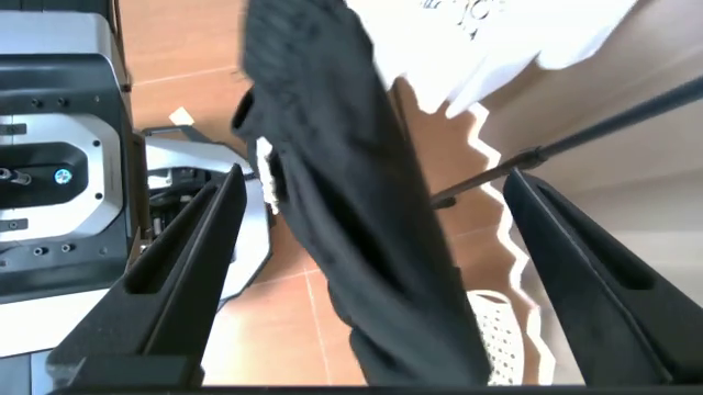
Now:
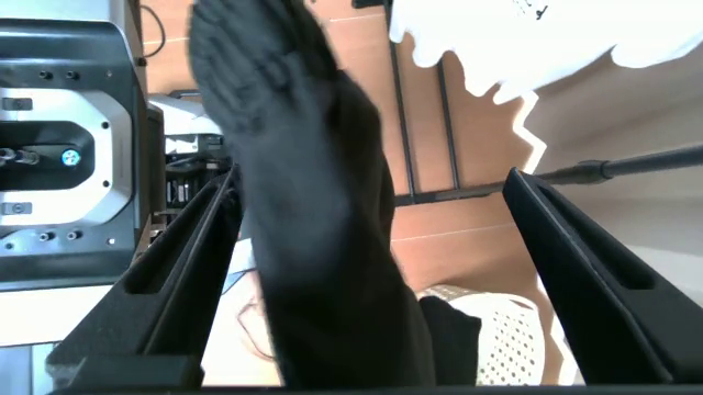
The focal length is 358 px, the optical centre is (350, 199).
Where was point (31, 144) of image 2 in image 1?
[24, 166]
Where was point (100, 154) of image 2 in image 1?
[92, 169]
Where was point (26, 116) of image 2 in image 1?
[21, 140]
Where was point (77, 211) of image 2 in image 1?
[70, 224]
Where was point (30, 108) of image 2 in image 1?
[24, 132]
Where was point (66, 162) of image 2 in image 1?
[58, 181]
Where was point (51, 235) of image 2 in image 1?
[45, 249]
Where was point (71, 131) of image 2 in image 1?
[64, 151]
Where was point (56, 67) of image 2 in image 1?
[47, 95]
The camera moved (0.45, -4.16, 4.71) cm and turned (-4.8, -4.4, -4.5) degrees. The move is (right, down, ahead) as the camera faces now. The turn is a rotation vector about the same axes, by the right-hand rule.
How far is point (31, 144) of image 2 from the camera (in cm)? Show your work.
In image 1: (24, 166)
Lens distortion: too large to triangulate
Estimated depth ~ 36.0 cm
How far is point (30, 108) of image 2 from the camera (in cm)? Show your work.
In image 1: (24, 132)
Lens distortion: too large to triangulate
Estimated depth ~ 35.5 cm
